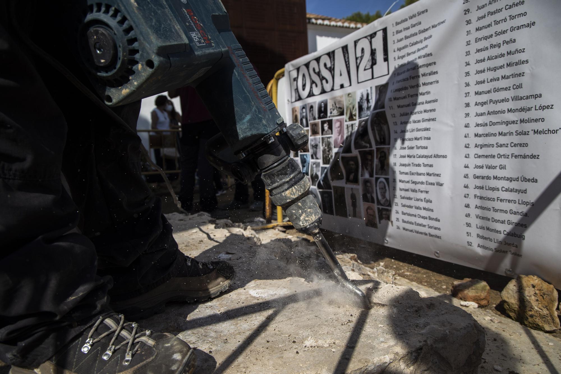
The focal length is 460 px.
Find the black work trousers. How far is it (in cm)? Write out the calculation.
Location: (197, 165)
Endpoints: (197, 122), (202, 210)
Span in pixels = √((202 - 197)² + (210 - 122)²) = 88 px
Actual span ≈ 62.9 cm
Depth = focal length · actual span / span in pixels = 460 · 62.9 / 88 = 328.8 cm
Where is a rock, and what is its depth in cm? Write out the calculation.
Location: (472, 291)
Endpoints: (452, 286), (489, 295)
Span in pixels = √((489 - 452)² + (295 - 286)²) = 38 px
Actual span ≈ 15.5 cm
Depth = focal length · actual span / span in pixels = 460 · 15.5 / 38 = 187.6 cm
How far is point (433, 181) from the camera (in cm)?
195.0
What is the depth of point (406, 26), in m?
1.988
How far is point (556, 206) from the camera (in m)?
1.598
